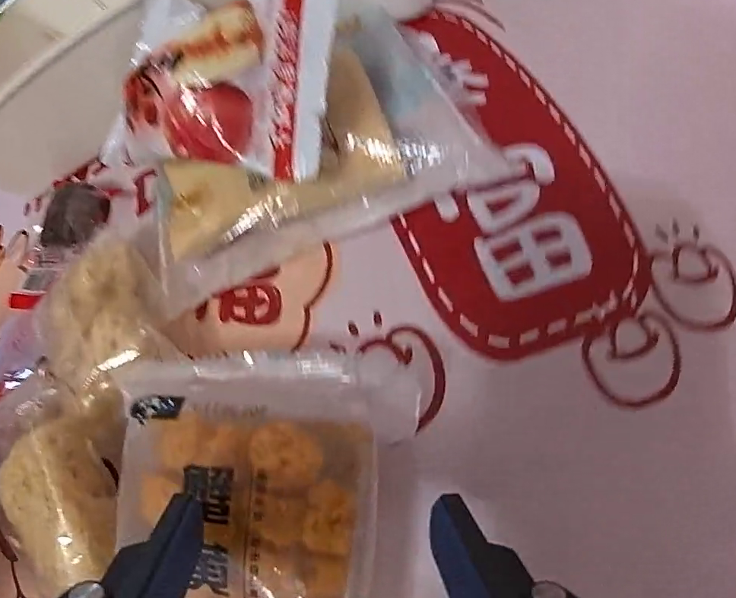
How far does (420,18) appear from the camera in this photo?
0.762 feet

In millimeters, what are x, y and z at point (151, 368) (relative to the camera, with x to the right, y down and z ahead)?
(-77, 23, 153)

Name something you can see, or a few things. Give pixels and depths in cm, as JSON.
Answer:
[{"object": "red-and-white cake packet", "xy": [231, 79], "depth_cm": 14.8}]

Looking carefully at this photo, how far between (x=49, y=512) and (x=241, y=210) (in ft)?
0.442

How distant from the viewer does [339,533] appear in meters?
0.115

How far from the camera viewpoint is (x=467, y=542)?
8.5cm

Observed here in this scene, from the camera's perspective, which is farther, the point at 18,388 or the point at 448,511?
the point at 18,388

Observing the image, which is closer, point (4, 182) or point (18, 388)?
point (18, 388)

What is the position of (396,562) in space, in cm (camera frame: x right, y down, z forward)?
(1.1, 8.7, 13.7)

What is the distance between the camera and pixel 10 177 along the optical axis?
0.225 m

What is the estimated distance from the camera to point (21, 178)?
0.762 feet

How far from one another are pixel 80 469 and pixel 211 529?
6.3 cm

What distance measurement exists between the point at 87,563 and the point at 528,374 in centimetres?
16.9

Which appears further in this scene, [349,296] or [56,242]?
[56,242]

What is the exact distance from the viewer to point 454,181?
6.62 inches

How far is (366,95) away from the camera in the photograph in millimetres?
178

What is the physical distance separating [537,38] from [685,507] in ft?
0.743

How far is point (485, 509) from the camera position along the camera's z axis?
0.454 feet
